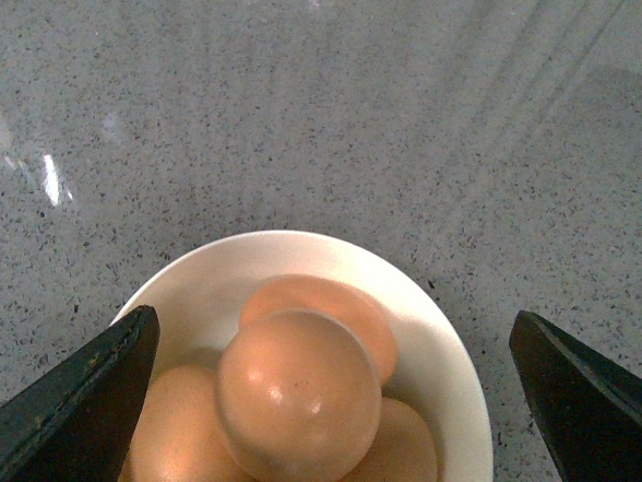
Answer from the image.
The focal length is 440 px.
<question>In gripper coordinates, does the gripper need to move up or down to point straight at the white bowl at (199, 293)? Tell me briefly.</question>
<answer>Move down.</answer>
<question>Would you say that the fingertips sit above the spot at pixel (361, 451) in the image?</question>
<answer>Yes.</answer>
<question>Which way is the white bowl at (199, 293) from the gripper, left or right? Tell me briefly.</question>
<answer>The answer is left.</answer>
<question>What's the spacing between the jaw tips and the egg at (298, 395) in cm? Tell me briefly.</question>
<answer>About 1.7 centimeters.</answer>
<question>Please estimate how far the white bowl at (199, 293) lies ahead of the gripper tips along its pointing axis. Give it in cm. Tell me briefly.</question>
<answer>Estimated 4.2 centimeters.</answer>
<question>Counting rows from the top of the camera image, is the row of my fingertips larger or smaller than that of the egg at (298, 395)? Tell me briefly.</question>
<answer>The row number is smaller for the fingertips.</answer>
